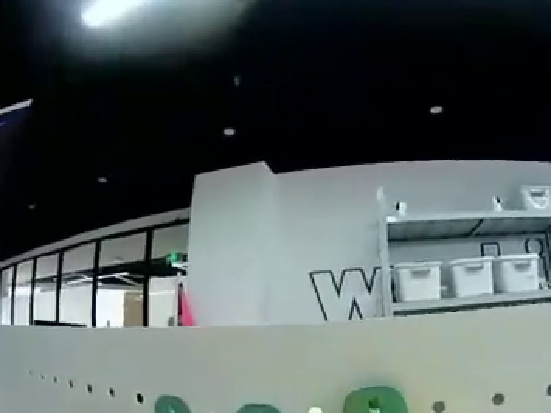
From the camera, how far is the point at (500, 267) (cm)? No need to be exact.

173 centimetres.

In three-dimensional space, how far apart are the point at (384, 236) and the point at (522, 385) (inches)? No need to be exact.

76 inches.

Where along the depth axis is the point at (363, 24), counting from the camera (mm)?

1838 millimetres.

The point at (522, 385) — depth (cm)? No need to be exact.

9 centimetres.

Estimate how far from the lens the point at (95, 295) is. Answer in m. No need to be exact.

4.13 metres.

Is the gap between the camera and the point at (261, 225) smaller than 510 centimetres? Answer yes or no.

Yes.

